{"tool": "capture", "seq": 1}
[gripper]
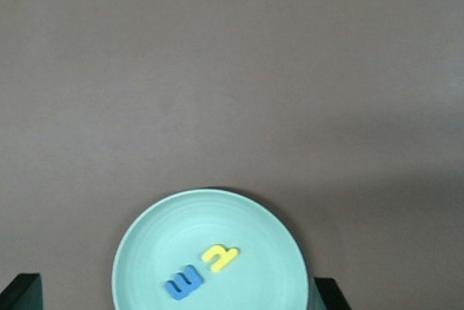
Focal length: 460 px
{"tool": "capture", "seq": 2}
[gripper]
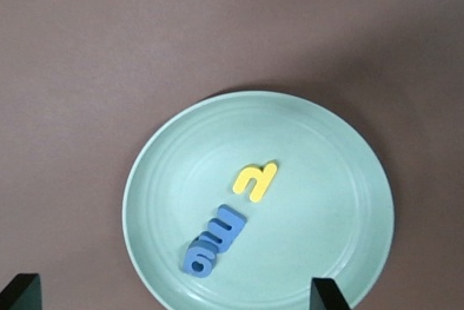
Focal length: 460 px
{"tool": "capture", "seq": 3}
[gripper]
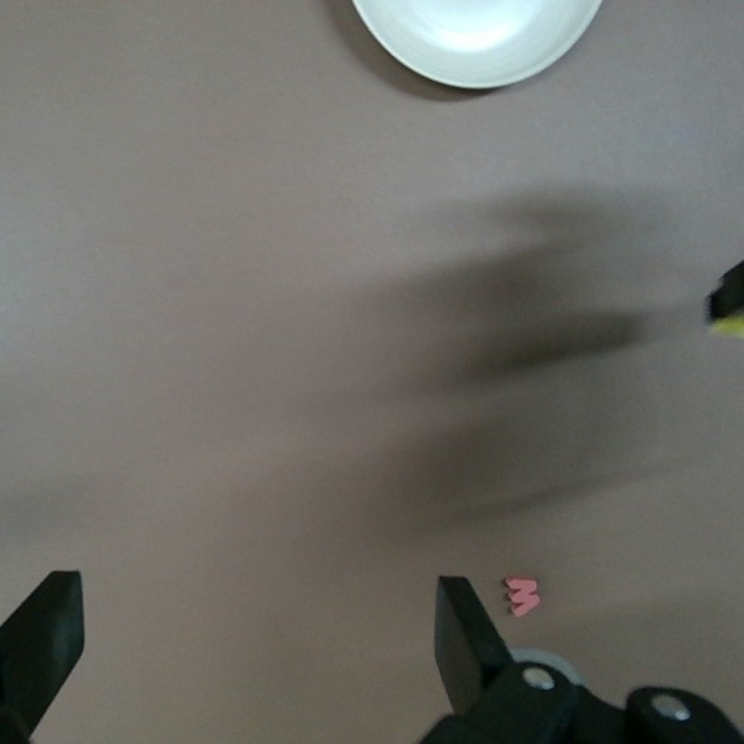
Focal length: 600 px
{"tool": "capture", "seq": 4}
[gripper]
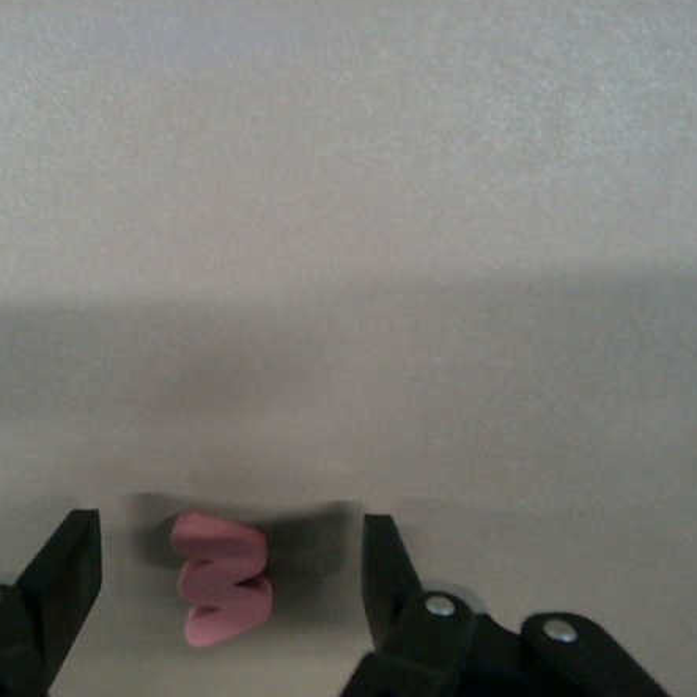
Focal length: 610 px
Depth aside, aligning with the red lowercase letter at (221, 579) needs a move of 2 mm to the left and 4 mm down.
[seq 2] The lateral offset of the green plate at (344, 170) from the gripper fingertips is 112 mm to the right.
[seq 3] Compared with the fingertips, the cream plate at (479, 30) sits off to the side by 142 mm to the right.
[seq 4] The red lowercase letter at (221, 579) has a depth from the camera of 159 mm.
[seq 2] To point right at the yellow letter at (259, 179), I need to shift 50 mm to the right and 7 mm up.
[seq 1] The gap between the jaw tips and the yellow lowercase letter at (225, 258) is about 320 mm.
